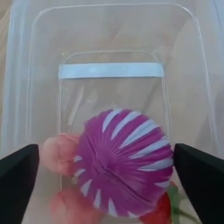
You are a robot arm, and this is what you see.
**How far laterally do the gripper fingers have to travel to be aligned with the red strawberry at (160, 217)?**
Right: 2.8 cm.

